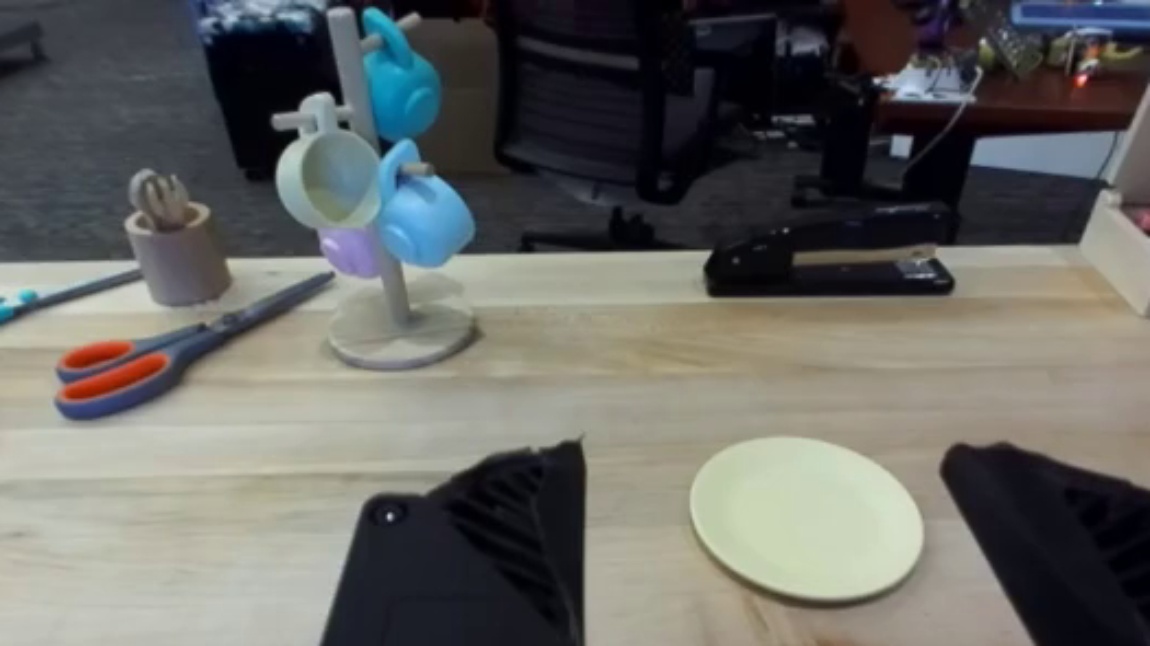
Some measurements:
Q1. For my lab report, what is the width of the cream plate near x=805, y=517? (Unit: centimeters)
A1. Just about 11.5 cm.

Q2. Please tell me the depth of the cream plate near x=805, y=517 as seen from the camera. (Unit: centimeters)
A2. Depth: 40.7 cm.

